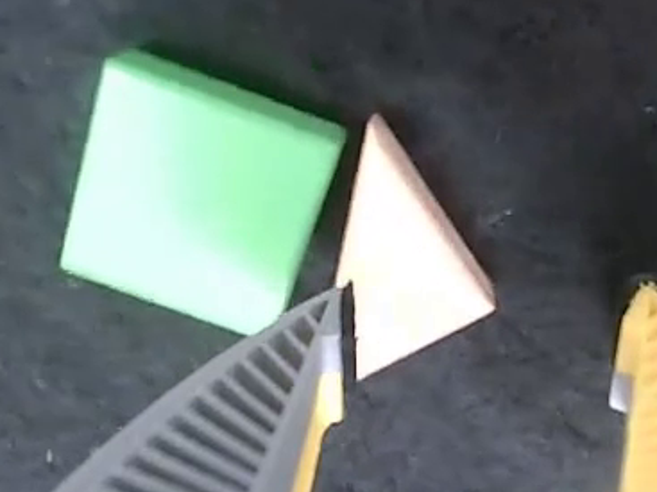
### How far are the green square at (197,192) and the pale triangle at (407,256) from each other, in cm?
approx. 3.2 centimetres

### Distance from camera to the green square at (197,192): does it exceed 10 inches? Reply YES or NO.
NO

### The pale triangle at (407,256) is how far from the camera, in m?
approx. 0.123 metres

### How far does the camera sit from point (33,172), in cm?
approx. 13.0 centimetres

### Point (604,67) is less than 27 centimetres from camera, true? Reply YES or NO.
YES

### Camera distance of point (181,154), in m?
approx. 0.118 metres

